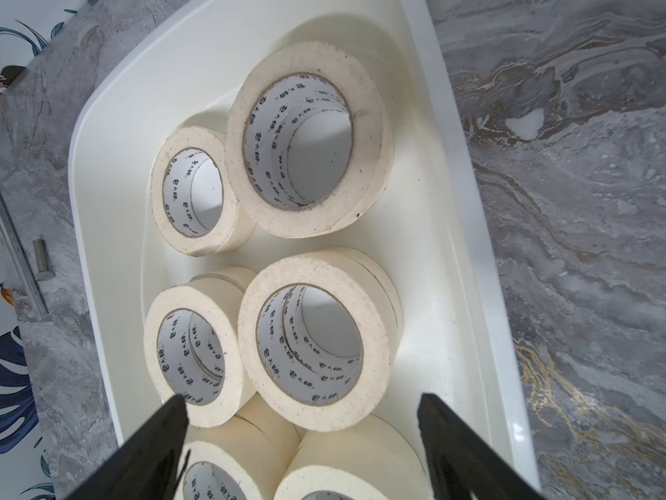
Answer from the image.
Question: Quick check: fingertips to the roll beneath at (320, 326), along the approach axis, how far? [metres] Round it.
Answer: approximately 0.15 metres

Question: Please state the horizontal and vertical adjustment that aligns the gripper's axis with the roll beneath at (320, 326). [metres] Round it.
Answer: right: 0.01 metres, down: 0.09 metres

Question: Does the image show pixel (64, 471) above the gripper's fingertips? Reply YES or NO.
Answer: NO

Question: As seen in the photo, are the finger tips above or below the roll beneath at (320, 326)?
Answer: below

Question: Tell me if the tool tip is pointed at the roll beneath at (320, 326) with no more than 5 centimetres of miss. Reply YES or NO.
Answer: NO

